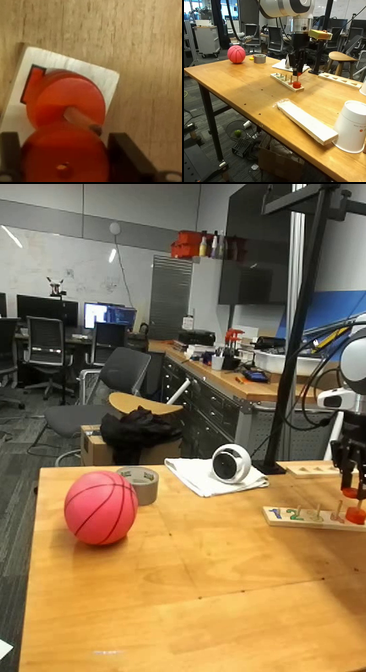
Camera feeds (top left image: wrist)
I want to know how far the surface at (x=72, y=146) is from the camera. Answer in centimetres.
16.2
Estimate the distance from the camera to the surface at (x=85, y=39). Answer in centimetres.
23.2
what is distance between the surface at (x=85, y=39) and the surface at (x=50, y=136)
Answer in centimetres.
8.6
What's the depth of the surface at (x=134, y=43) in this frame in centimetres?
24.1
